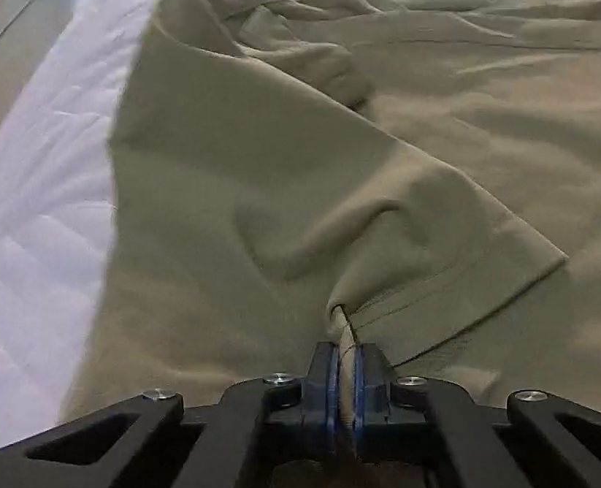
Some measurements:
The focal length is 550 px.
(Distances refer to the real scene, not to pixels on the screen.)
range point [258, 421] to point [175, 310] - 9.1 centimetres
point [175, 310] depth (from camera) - 17.5 centimetres
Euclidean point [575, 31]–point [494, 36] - 4.6 centimetres
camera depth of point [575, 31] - 24.5 centimetres
